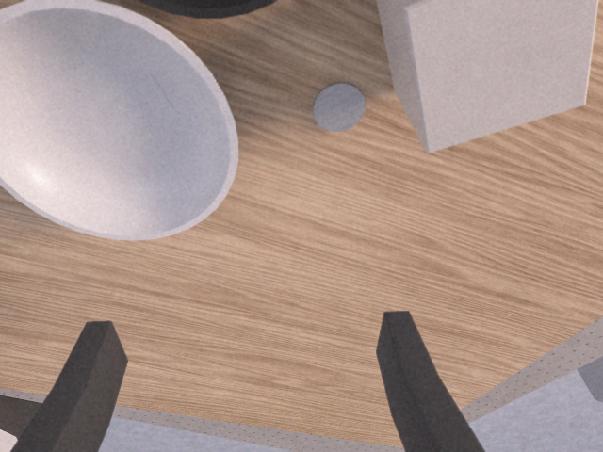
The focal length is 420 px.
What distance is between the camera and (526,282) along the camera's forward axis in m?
0.26

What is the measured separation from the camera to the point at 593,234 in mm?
237

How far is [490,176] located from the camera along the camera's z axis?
0.21 m

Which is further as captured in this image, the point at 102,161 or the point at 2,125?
the point at 102,161

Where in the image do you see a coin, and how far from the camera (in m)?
(338, 106), 0.173 m

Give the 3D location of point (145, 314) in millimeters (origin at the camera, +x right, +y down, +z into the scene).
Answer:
(-100, 56, 262)

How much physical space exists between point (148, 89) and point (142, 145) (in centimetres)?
2.6

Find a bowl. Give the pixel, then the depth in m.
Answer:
(96,118), 0.166 m

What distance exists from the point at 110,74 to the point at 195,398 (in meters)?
0.28

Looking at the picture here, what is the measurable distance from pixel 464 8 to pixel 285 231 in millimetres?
136

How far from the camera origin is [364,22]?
0.15 meters

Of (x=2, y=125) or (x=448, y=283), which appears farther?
(x=448, y=283)

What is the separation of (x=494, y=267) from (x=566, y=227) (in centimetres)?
4.2

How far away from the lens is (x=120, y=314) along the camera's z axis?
0.855 feet

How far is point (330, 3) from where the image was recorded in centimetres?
14.9

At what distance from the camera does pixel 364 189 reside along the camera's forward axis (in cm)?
20.6

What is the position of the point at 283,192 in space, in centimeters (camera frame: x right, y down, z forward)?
(-0.9, -1.6, 20.4)

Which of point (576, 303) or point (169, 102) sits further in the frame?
point (576, 303)

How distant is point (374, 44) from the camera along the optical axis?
160 mm

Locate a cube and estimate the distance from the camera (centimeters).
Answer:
(486, 63), 11.9 centimeters
